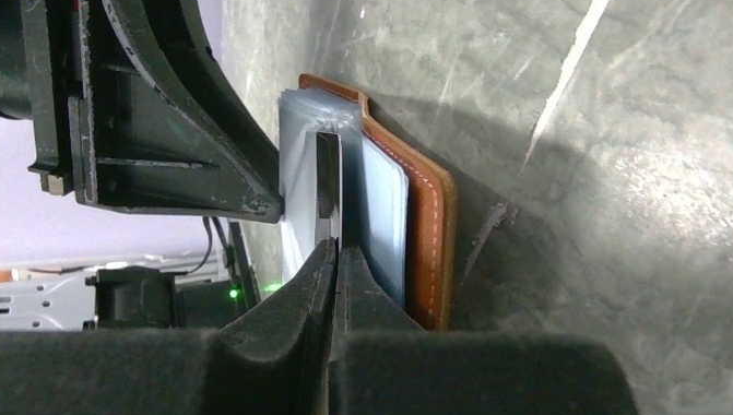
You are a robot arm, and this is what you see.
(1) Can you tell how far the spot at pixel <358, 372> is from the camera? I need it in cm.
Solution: 3.2 cm
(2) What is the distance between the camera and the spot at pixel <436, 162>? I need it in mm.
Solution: 137 mm
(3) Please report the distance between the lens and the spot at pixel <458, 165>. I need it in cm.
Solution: 12.7 cm
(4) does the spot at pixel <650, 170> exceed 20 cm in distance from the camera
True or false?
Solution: false
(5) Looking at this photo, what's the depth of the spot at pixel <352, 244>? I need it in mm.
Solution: 147 mm
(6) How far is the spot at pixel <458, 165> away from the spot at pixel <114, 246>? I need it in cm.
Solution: 76.8 cm
